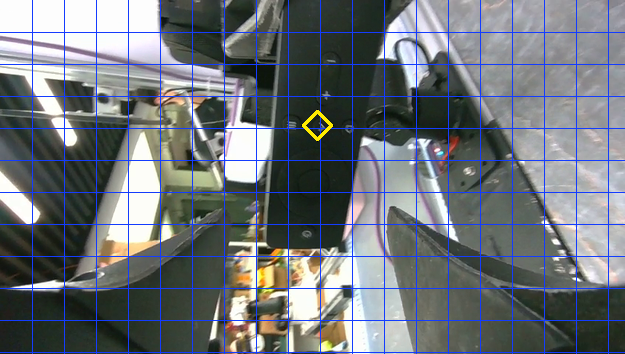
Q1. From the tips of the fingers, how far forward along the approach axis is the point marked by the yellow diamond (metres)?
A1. 0.015 metres along the approach axis.

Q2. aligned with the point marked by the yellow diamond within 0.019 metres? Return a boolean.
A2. False

